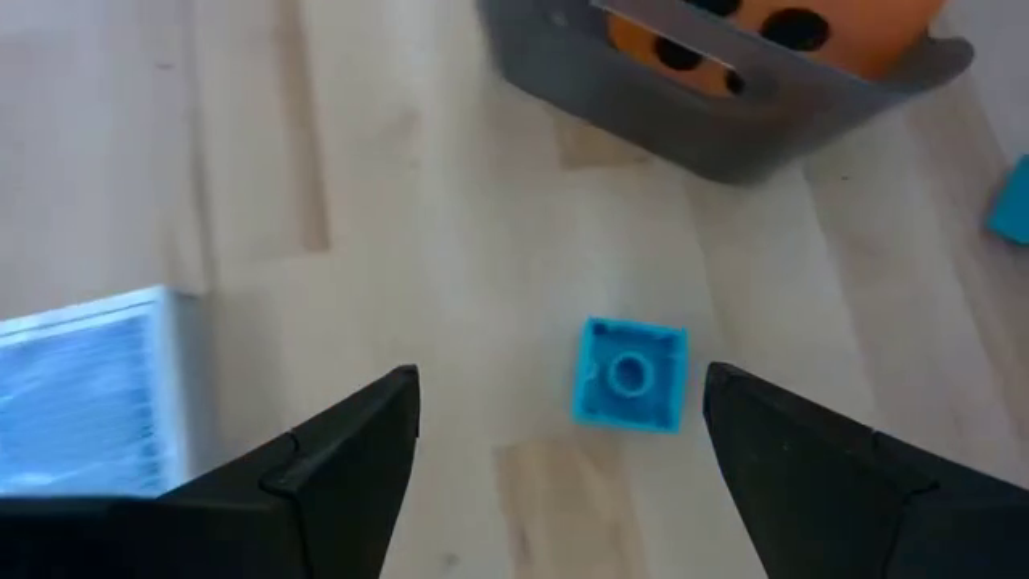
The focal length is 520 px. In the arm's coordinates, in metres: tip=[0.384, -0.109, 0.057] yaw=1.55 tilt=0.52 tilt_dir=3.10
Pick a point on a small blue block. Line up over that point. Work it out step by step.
Small blue block: at (629, 375)
Going straight down, the gripper lands at: (547, 386)
Gap right in the picture ≈ 0.024 m
Gap up in the picture ≈ 0.002 m
Picture right, in the arm's axes = (cos(yaw), sin(yaw)) = (cos(1.55), sin(1.55)) = (0.021, 1.000)
Picture up, in the arm's axes = (-sin(yaw), cos(yaw)) = (-1.000, 0.021)
Move = gap right × picture right + gap up × picture up = 0.024 × (0.021, 1.000) + 0.002 × (-1.000, 0.021) = (-0.001, 0.024) m
Goal = tip + move = (0.384, -0.109) + (-0.001, 0.024) = (0.383, -0.085) m
Distance to move = √((-0.001)² + 0.024²) = 0.024 m
Lined up before the move (within 0.02 m)? 0.024 ≥ 0.02, so no
